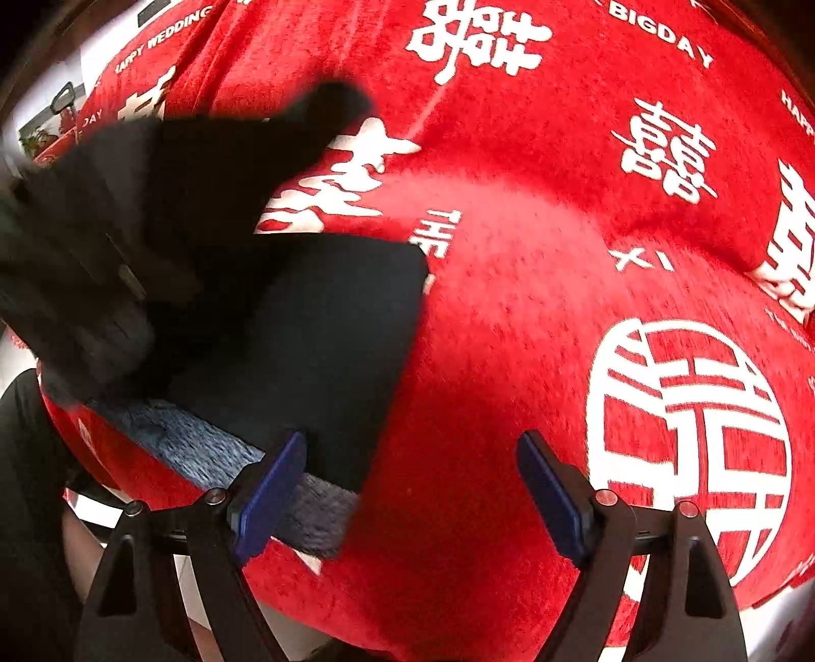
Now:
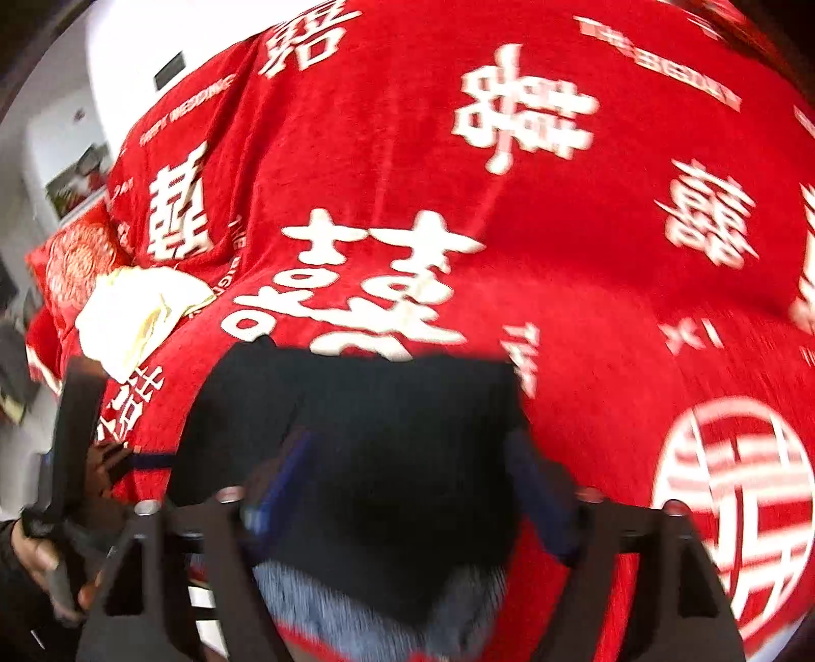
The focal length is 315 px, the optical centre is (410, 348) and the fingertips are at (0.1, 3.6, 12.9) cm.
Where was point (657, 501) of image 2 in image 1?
[595, 391]
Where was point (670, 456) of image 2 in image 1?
[610, 350]
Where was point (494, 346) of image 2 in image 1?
[410, 221]
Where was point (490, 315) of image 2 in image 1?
[415, 202]
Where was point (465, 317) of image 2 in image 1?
[388, 201]
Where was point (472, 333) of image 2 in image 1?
[391, 212]
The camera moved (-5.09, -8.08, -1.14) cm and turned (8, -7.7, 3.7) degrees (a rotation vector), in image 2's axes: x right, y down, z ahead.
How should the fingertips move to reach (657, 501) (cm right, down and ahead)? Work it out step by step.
In image 1: (595, 391)
Lens distortion: too large to triangulate
Estimated depth ≈ 16.9 cm
Right of the camera ≈ 19.6 cm
Down from the camera ≈ 12.2 cm
From the fingertips = (right, down, depth) - fingertips = (19.6, 12.2, 16.9) - (0.1, 3.6, 12.9) = (19.5, 8.6, 4.0) cm
Between the fingers? no
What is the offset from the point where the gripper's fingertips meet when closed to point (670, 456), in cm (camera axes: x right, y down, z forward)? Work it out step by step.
In image 1: (610, 350)
Lens distortion: too large to triangulate
Estimated depth ≈ 19.6 cm
Right of the camera ≈ 23.1 cm
Down from the camera ≈ 9.6 cm
From the fingertips = (right, down, depth) - fingertips = (23.1, 9.6, 19.6) - (0.1, 3.6, 12.9) = (23.0, 6.0, 6.7) cm
Between the fingers? no
